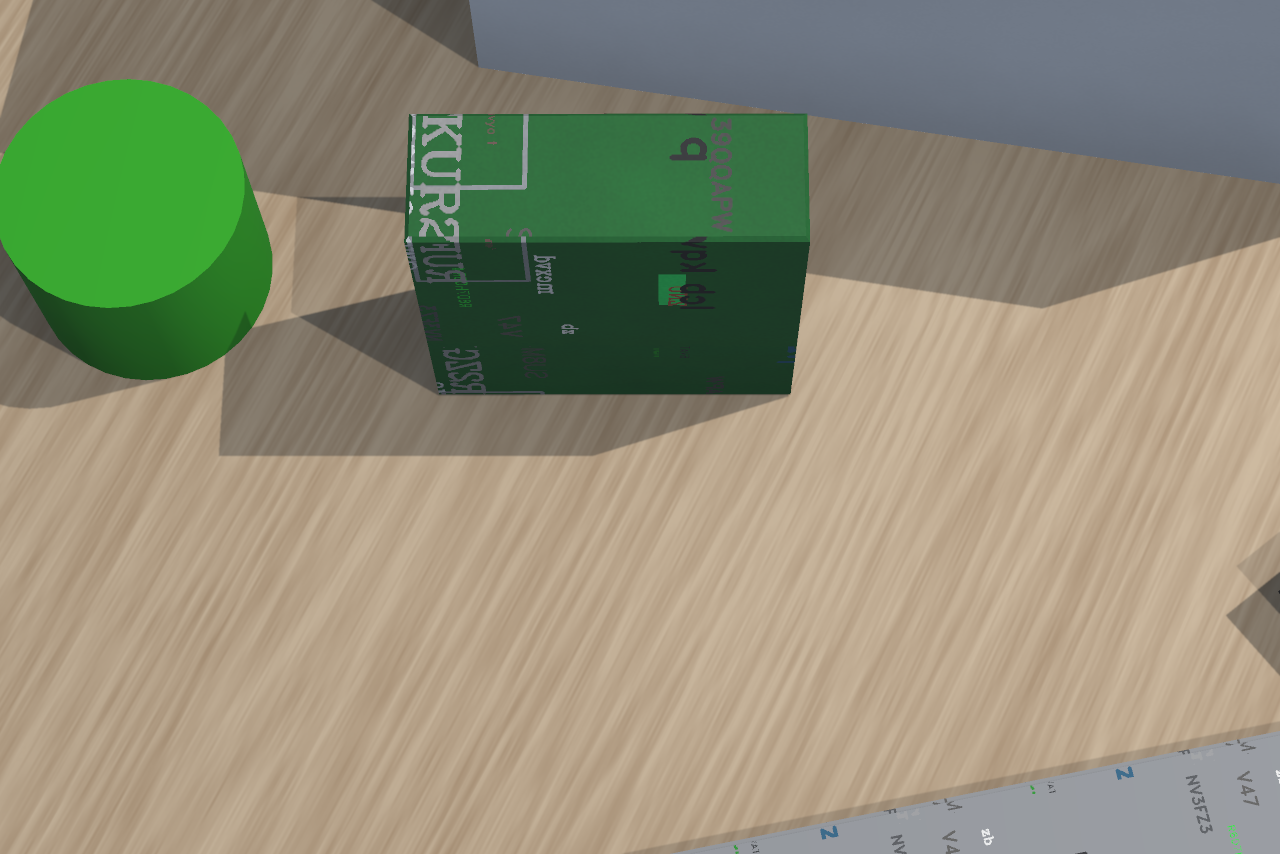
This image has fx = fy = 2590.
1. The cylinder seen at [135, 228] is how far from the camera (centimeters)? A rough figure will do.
51 cm or so.
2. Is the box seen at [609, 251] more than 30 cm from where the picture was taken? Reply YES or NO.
YES
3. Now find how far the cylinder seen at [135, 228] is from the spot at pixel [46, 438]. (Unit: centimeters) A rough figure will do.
Roughly 5 cm.
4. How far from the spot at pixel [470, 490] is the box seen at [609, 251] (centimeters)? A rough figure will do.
approx 8 cm
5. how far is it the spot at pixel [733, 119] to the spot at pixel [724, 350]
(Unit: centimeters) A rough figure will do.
About 6 cm apart.
